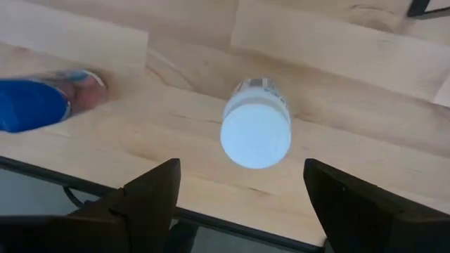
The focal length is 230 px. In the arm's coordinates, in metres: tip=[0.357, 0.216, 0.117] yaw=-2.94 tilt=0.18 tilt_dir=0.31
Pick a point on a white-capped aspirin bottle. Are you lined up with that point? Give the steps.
White-capped aspirin bottle: pixel (256, 131)
Spot straight below the gripper: (249, 137)
Offset right in the picture ≈ 0.004 m
Offset up in the picture ≈ 0.004 m
Picture right, in the arm's axes = (cos(yaw), sin(yaw)) = (cos(-2.94), sin(-2.94)) = (-0.980, -0.200)
Picture up, in the arm's axes = (-sin(yaw), cos(yaw)) = (0.200, -0.980)
Move = offset right * picture right + offset up * picture up = 0.004 * (-0.980, -0.200) + 0.004 * (0.200, -0.980) = (-0.003, -0.005) m
Target = tip + move = (0.357, 0.216) + (-0.003, -0.005) = (0.354, 0.211) m
Distance to move = sqrt((-0.003)^2 + (-0.005)^2) = 0.006 m
Lined up (within 0.02 m)? 0.006 < 0.02, so yes
